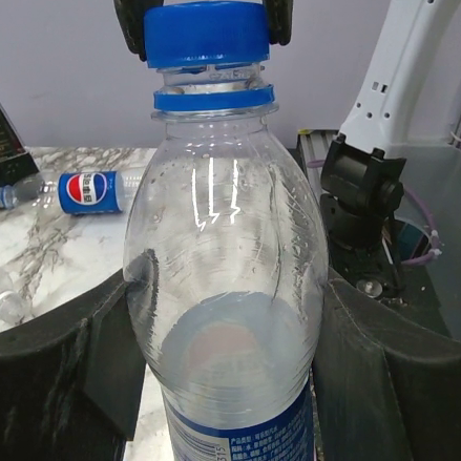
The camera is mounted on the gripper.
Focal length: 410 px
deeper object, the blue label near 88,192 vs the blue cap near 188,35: blue label
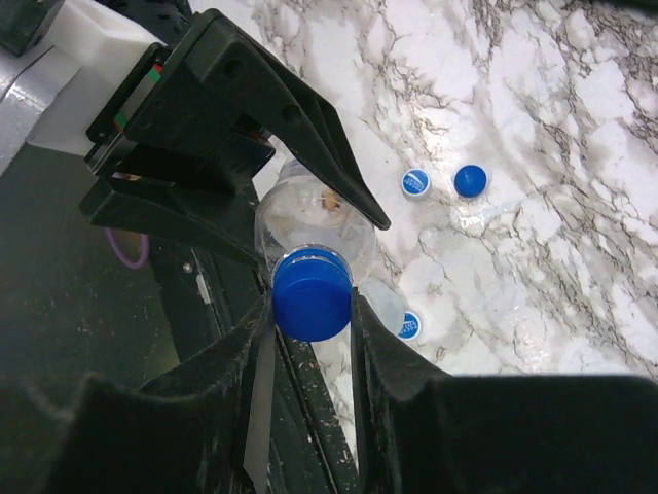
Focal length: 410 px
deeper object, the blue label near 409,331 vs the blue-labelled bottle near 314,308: blue label
